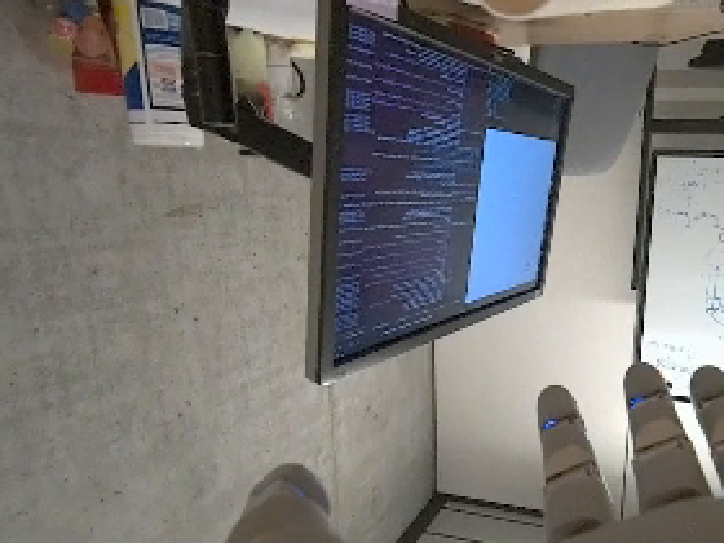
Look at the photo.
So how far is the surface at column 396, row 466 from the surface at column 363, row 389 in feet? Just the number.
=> 1.5
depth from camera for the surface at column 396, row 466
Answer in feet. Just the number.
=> 7.8
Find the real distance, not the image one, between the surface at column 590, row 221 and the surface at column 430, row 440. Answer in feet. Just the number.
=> 4.0
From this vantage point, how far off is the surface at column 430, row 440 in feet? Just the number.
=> 8.7
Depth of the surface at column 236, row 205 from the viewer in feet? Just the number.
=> 5.1
